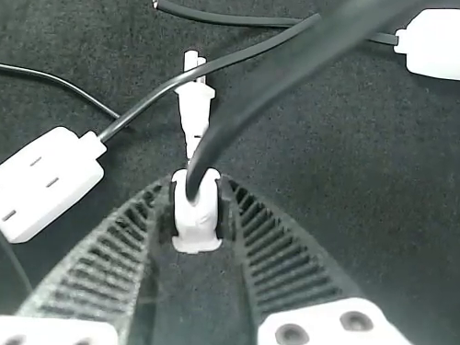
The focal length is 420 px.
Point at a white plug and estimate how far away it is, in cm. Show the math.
Location: (51, 174)
Endpoints: (19, 151), (65, 209)
Apparent size = sqrt((65 - 19)^2 + (209 - 151)^2) = 74 px
Physical size ≈ 3.2 cm
Depth = focal length * physical size / apparent size = 420 * 3.2 / 74 = 18.2 cm
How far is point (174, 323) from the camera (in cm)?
18.2
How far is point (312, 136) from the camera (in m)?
0.20
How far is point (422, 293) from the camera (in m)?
0.19
